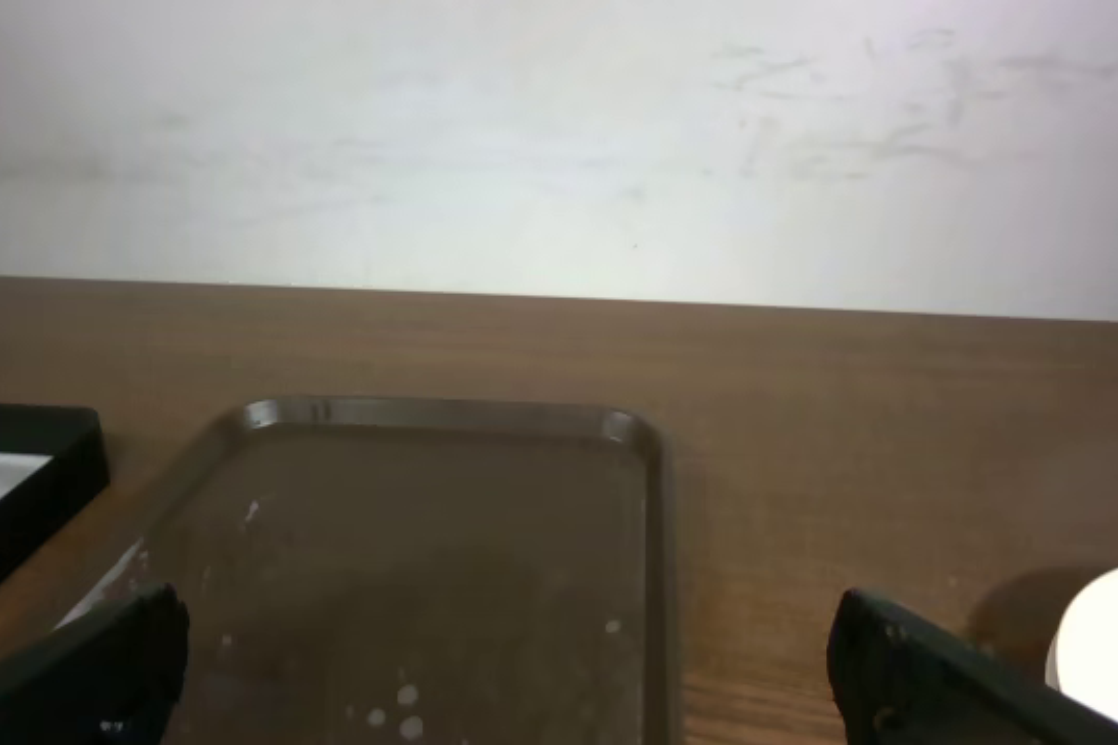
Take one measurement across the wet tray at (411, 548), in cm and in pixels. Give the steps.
Actual span ≈ 28.8 cm
Opposite edges: (111, 571), (669, 575)
Span in pixels = √((669 - 111)² + (575 - 571)²) = 558 px
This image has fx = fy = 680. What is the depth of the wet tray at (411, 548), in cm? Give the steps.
Depth = focal length × actual span / span in pixels = 680 × 28.8 / 558 = 35.1 cm
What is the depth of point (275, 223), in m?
0.690
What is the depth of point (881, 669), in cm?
8.2
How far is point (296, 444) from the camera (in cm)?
45.2
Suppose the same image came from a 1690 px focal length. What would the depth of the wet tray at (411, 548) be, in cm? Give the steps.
Depth = focal length × actual span / span in pixels = 1690 × 28.8 / 558 = 87.2 cm
